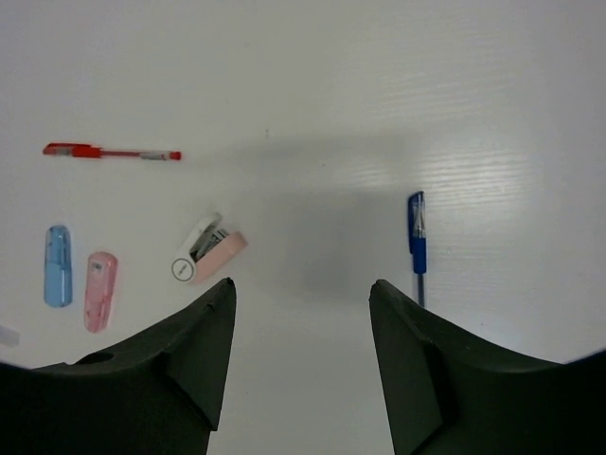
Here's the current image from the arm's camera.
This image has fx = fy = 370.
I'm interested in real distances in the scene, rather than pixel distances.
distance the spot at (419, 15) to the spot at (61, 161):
0.357 m.
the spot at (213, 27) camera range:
0.316 m.
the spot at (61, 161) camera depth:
0.370 m.
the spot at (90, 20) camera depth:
0.341 m.
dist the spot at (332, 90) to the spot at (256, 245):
0.147 m.
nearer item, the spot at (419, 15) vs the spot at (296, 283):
The spot at (419, 15).
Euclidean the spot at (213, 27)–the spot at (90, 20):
0.125 m.
